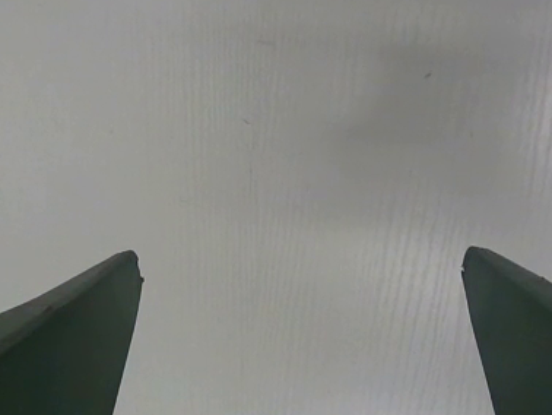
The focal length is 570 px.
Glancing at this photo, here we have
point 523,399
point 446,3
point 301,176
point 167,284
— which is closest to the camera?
point 523,399

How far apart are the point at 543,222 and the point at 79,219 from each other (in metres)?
0.269

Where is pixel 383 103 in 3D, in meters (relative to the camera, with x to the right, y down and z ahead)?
(0.054, -0.052, 0.282)

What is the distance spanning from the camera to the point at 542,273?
278 millimetres

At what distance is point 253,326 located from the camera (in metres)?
0.340

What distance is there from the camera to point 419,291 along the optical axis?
30.1cm

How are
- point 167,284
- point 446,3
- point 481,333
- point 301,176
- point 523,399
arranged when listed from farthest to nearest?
point 167,284
point 301,176
point 446,3
point 481,333
point 523,399

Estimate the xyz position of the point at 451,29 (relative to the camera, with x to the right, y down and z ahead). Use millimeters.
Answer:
(83, -84, 263)

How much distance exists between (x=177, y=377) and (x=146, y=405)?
35 millimetres

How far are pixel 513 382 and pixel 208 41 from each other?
0.791 feet

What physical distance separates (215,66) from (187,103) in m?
0.026

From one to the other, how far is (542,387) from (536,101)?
193 mm

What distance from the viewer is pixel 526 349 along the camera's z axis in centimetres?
10.8

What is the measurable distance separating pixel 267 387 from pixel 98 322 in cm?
24.3

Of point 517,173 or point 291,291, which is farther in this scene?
point 291,291

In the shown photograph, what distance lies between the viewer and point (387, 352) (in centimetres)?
31.6

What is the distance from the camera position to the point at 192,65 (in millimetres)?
310

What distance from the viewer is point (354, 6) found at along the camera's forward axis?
0.275 meters

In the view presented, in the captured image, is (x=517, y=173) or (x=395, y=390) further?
(x=395, y=390)

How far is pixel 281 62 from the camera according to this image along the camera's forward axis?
0.294 metres

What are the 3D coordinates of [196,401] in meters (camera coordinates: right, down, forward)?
(-0.050, 0.124, 0.369)

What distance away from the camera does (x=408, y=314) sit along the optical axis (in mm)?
307

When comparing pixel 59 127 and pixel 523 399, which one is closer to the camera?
pixel 523 399
